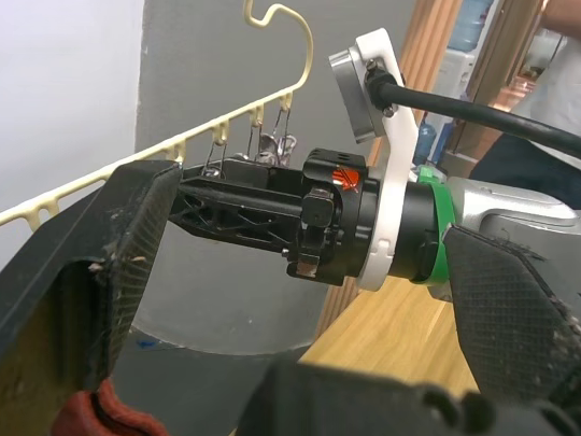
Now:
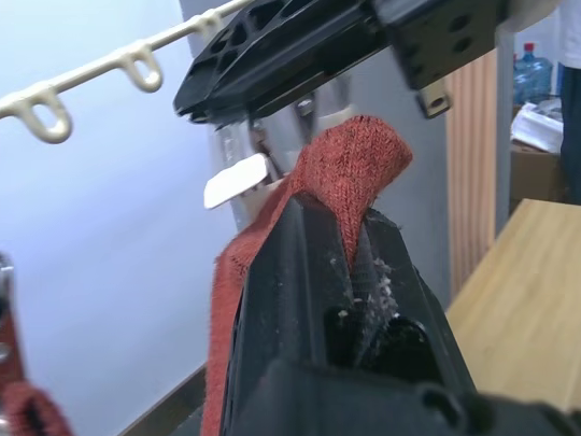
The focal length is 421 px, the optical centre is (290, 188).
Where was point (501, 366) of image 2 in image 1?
hidden
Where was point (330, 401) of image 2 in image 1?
on the gripper
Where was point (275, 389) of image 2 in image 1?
on the gripper
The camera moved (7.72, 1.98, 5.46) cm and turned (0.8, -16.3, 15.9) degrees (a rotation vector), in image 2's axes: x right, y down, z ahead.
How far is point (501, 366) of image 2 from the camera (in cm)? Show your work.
Same point in image 1: hidden, so can't triangulate
Depth ≈ 29.4 cm
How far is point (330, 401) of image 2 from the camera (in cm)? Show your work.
Same point in image 1: it moves with the camera, so can't triangulate
Depth ≈ 4.8 cm
